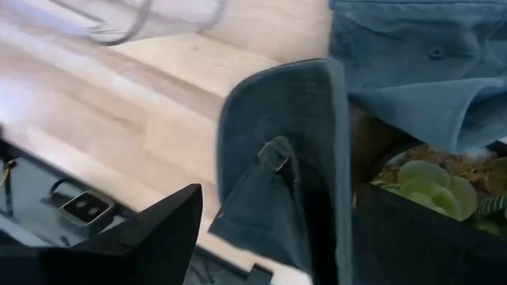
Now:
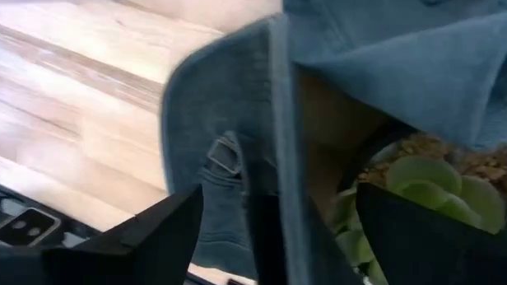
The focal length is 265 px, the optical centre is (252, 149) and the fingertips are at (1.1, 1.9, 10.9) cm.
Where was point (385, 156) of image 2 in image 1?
[397, 161]
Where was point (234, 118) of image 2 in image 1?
[280, 127]
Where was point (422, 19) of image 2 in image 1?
[428, 71]
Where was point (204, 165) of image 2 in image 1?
[253, 163]
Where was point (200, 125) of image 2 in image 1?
[251, 131]
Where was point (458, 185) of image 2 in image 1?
[448, 182]
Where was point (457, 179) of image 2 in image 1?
[447, 179]
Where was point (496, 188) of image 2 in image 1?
[473, 186]
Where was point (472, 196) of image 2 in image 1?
[457, 191]
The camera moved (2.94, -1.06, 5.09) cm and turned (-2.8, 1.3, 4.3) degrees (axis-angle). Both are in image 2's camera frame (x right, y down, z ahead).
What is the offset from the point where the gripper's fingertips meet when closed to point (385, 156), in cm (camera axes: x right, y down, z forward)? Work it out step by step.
Same point in image 1: (397, 161)
Lens distortion: small
Corrected for the turn = (397, 161) rotated by (2.8, -1.3, -4.3) degrees = (389, 137)
Disparity in y = 137 - 156 = -19 px
Pixels from centre = 137 - 149 = -12 px
Depth = (focal length × move down - pixels from centre × move ahead) / disparity = (265 × (-1.06) - (-12) × 5.09) / (-19) = (-280.9 - (-61.08)) / (-19) = -219.82 / (-19) = 11.6 cm
Right of the camera = (x - centre x) × depth / focal length = (385 - 252) × 11.6 / 265 = 5.8 cm
Down from the camera = (y - centre y) × depth / focal length = (156 - 149) × 11.6 / 265 = 0.3 cm
Offset = (right, down, depth) - fingertips = (5.8, 0.3, 11.6) - (1.1, 1.9, 10.9) = (4.7, -1.6, 0.7) cm
Is that point where the fingertips would close? maybe
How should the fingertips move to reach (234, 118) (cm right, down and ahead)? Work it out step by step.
Same point in image 1: (280, 127)
Lens distortion: small
Corrected for the turn = (280, 127) rotated by (2.8, -1.3, -4.3) degrees = (272, 112)
Disparity in x = 272 - 234 = 38 px
Pixels from centre = 272 - 252 = 20 px
Depth = (focal length × move right - pixels from centre × move ahead) / disparity = (265 × 2.94 - 20 × 5.09) / 38 = (779.1 - 101.8) / 38 = 677.3 / 38 = 17.8 cm
Right of the camera = (x - centre x) × depth / focal length = (234 - 252) × 17.8 / 265 = -1.2 cm
Down from the camera = (y - centre y) × depth / focal length = (118 - 149) × 17.8 / 265 = -2.1 cm
Offset = (right, down, depth) - fingertips = (-1.2, -2.1, 17.8) - (1.1, 1.9, 10.9) = (-2.3, -4.0, 6.9) cm
Is that point where the fingertips would close? no
